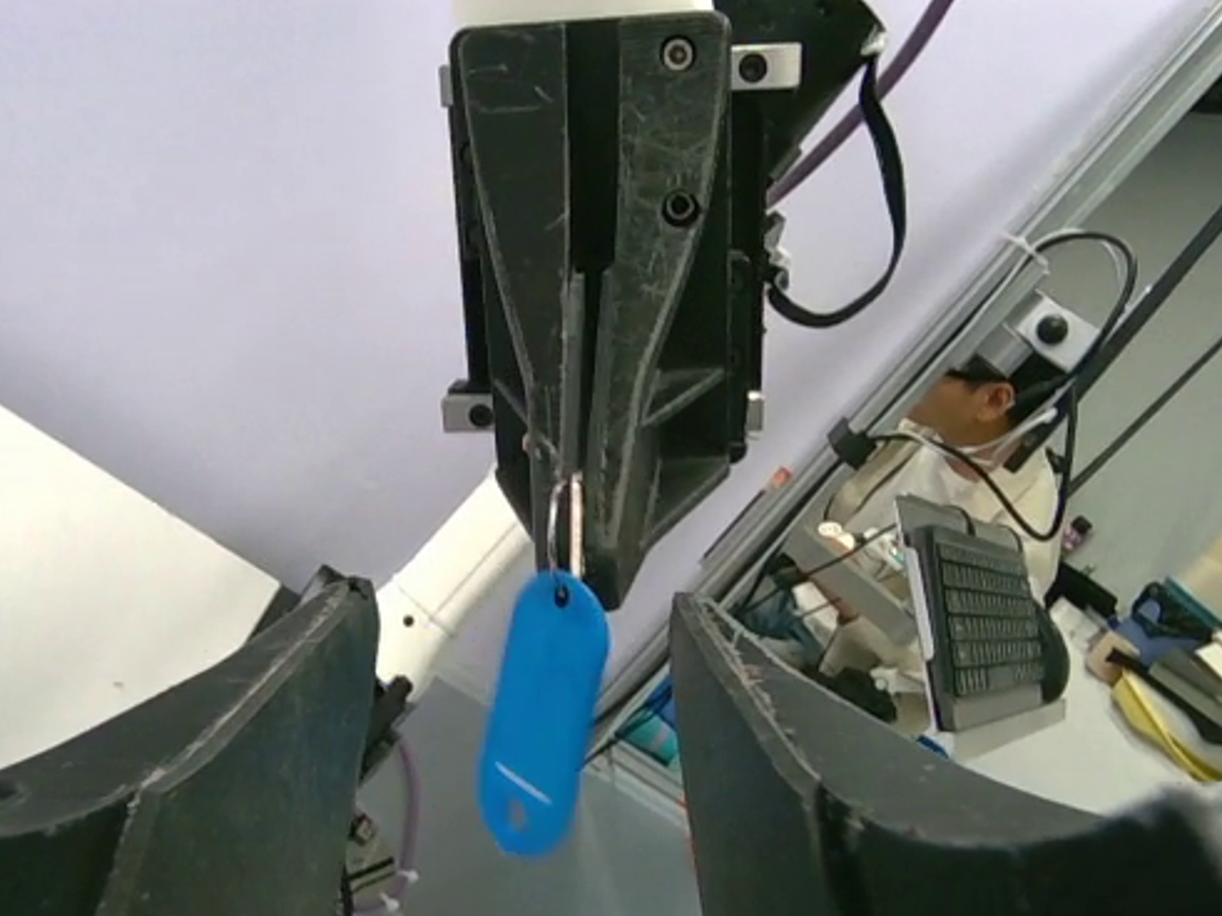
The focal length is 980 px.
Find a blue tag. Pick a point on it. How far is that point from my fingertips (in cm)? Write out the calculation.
Where the fingertips would meet: pixel (517, 607), depth ≈ 14.9 cm
Blue tag: pixel (558, 643), depth ≈ 15.8 cm
Ahead = object depth - fingertip depth = 15.8 - 14.9 = 0.9 cm
Right of the fingertips ≈ 0.6 cm
Down from the fingertips ≈ 0.7 cm
Distance = √(ahead² + right² + down²) = √(0.9² + 0.6² + 0.7²) = 1.3 cm
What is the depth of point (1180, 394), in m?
3.488
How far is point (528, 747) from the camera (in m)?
0.159
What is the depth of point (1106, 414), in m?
3.645
